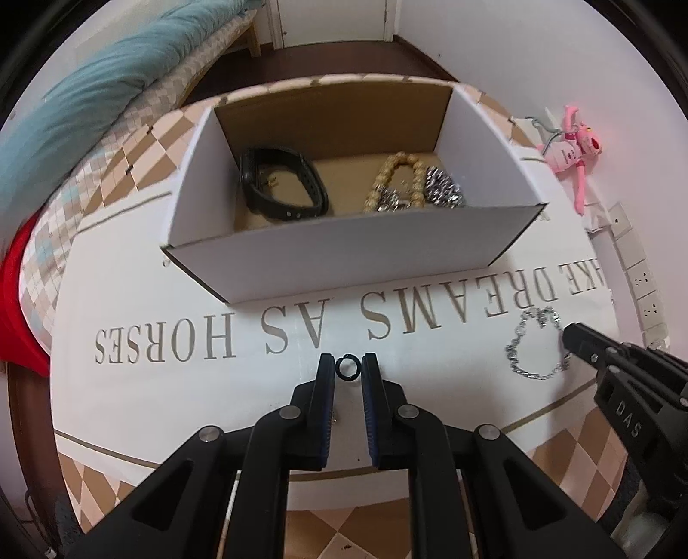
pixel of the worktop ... <171, 387>
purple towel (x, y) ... purple towel not found
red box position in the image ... red box not visible
